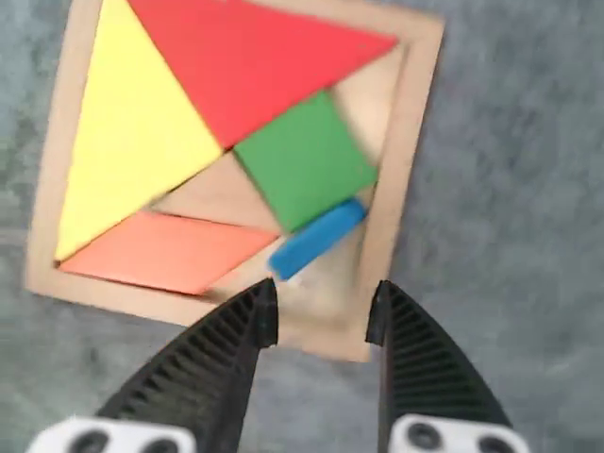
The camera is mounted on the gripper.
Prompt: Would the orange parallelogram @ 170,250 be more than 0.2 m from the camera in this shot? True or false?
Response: false

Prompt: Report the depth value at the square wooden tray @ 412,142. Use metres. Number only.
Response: 0.153

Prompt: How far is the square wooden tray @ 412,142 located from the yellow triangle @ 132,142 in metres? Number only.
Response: 0.102

